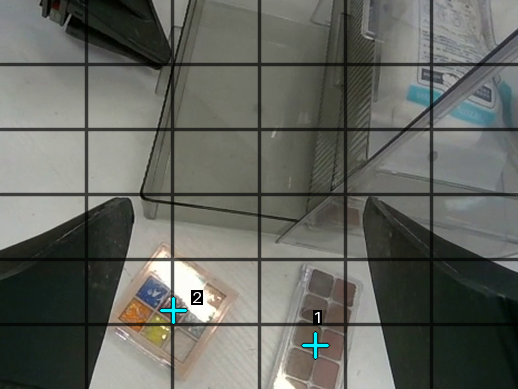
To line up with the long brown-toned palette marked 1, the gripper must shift right.
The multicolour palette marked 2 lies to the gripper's left.
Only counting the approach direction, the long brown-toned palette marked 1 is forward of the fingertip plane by 20 mm.
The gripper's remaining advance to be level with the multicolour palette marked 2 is 34 mm.
